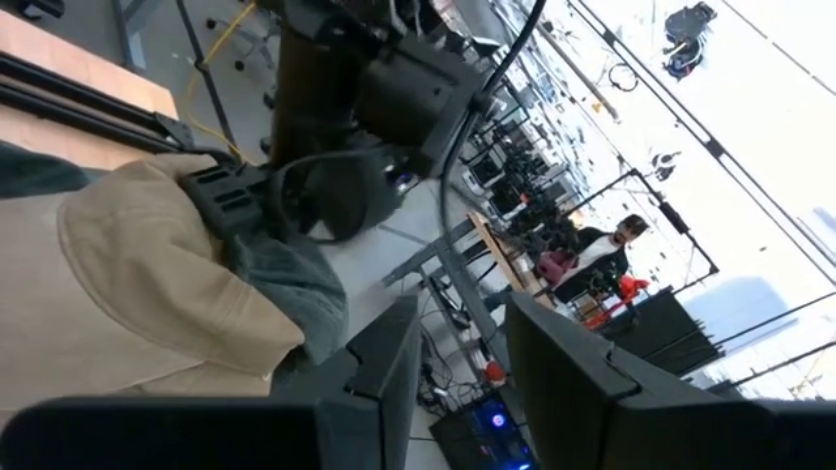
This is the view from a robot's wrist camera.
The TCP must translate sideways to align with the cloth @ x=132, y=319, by seventeen centimetres left.
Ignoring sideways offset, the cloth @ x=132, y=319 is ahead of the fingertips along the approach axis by ten centimetres.
